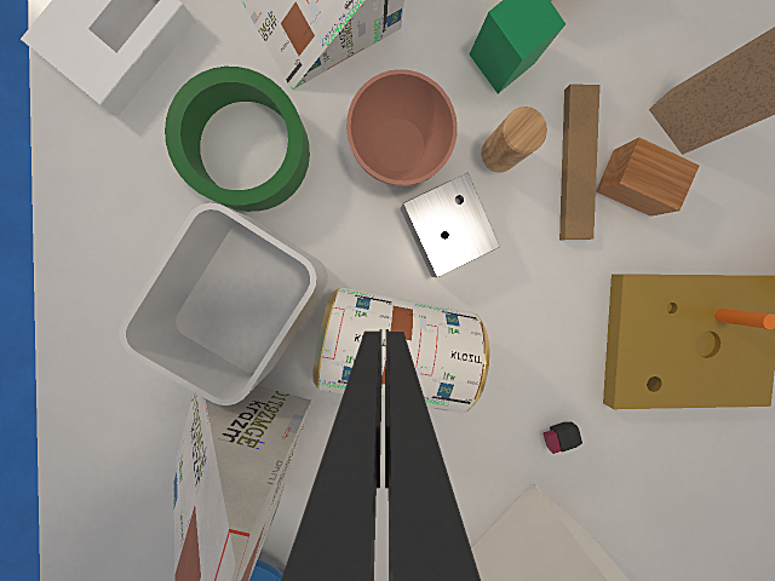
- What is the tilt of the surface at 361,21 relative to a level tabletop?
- 90°.
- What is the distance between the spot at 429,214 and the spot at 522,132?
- 84 millimeters.
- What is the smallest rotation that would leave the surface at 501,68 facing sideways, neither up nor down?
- 0°.
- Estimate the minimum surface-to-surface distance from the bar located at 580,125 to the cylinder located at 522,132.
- 40 millimeters.
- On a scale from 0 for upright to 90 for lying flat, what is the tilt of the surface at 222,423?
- 0°.
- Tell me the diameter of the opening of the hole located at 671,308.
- 10 millimeters.
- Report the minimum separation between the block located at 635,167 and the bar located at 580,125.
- 6 millimeters.
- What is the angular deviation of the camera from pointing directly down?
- 5°.
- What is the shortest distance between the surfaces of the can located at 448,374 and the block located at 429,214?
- 23 millimeters.
